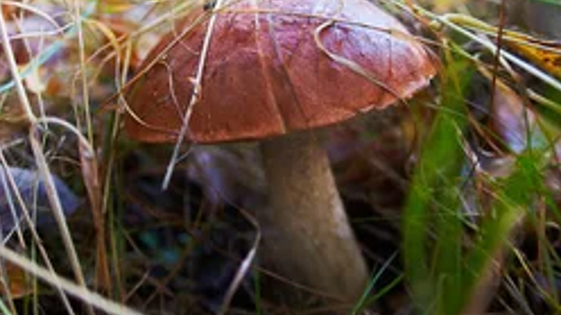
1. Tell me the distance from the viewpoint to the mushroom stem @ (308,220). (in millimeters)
Maybe 309 mm.
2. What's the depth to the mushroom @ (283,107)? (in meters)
0.256 m from the camera.
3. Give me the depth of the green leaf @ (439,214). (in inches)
Looks like 10.9 in.
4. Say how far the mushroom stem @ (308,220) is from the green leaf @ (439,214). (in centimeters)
Estimated: 5.0 cm.
